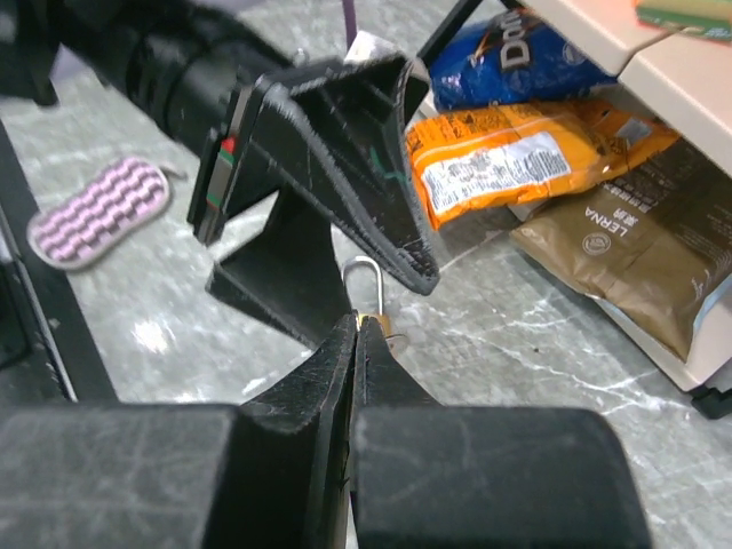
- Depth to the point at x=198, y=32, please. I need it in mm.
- 189mm.
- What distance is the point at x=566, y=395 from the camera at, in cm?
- 43.7cm.
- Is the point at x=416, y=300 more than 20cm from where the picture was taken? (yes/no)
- Yes.
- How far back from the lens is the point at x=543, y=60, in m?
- 0.521m.
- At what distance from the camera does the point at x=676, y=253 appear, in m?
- 0.426m.
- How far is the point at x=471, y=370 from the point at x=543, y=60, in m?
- 0.367m.
